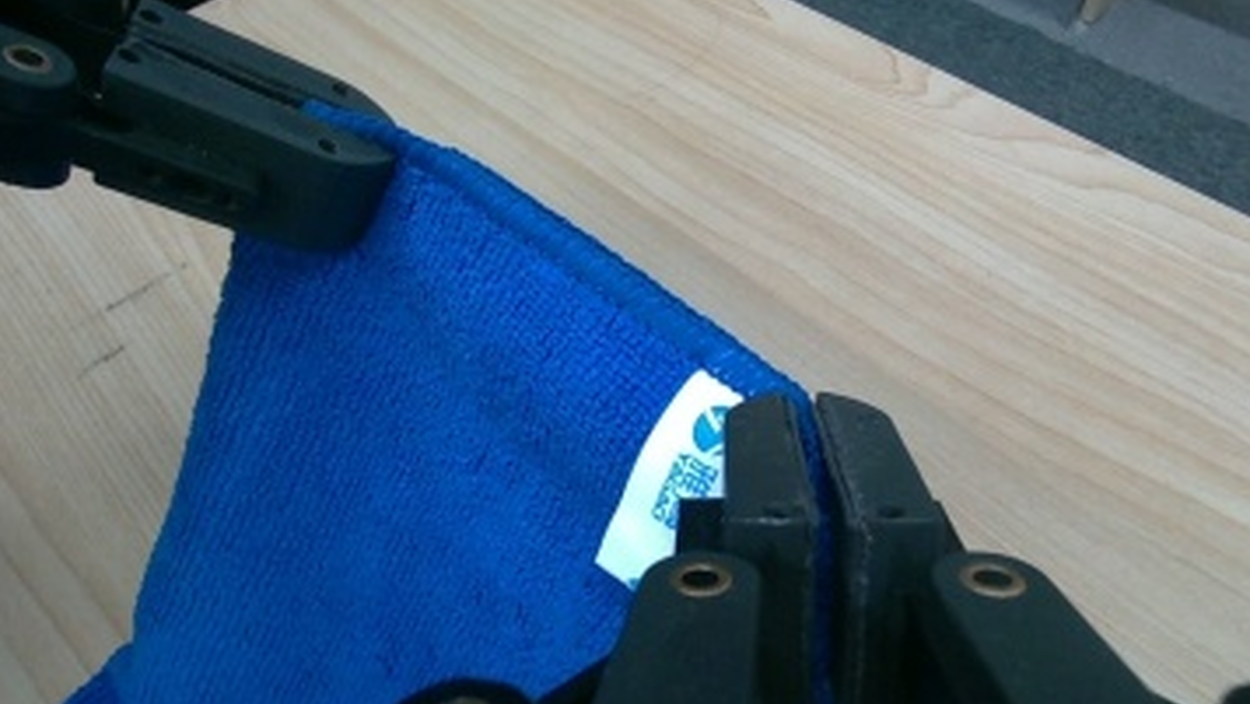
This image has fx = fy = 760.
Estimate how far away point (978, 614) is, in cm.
6.4
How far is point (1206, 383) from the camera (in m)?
0.23
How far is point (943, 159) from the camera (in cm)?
28.7
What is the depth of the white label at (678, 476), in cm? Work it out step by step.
Real size ≈ 2.8 cm
Endpoints: (618, 576), (730, 390)
Apparent size = √((730 - 618)² + (576 - 390)²) = 217 px
Depth = focal length · real size / apparent size = 760 · 2.8 / 217 = 9.8 cm
